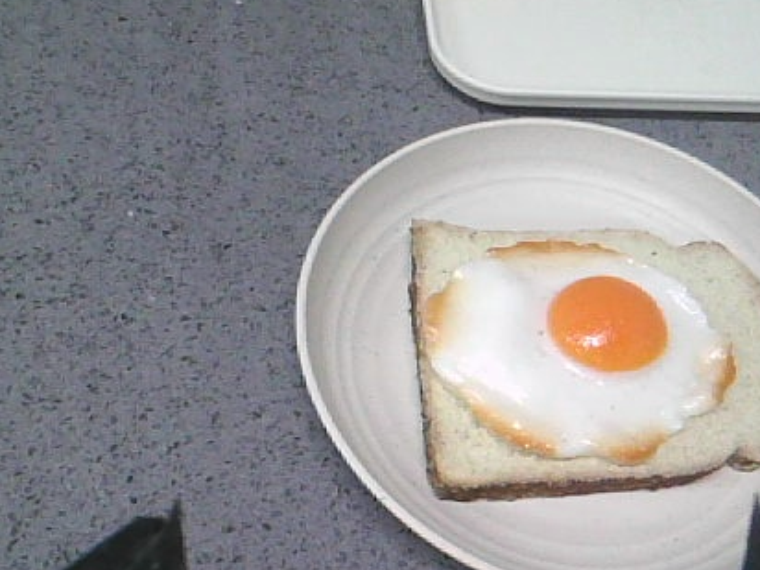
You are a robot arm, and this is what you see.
In reality, the fried egg is 8.8 centimeters wide.
The straight-line distance between the fried egg @ x=578, y=349 and the plate @ x=665, y=546 is 7.0 centimeters.
The plate @ x=665, y=546 appears at a camera distance of 29.3 centimeters.
